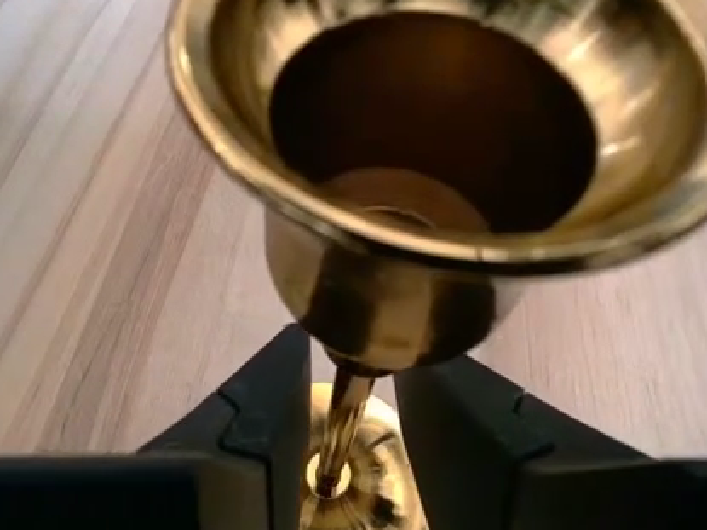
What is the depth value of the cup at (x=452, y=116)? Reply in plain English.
The image puts the cup at (x=452, y=116) at a depth of 7.2 cm.
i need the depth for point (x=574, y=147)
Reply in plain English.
Point (x=574, y=147) has a depth from the camera of 6.3 cm.
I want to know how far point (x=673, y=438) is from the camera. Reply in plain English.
The z-distance from the camera to point (x=673, y=438) is 18.8 cm.
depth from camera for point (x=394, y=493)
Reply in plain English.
The distance from the camera to point (x=394, y=493) comes out to 15.9 cm.
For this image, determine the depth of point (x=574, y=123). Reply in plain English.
The distance between the lens and point (x=574, y=123) is 6.3 cm.
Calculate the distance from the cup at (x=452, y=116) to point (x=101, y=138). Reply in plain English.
The real-world distance between the cup at (x=452, y=116) and point (x=101, y=138) is approximately 21.1 cm.
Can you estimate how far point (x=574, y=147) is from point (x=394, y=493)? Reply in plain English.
The distance of point (x=394, y=493) from point (x=574, y=147) is about 12.4 cm.
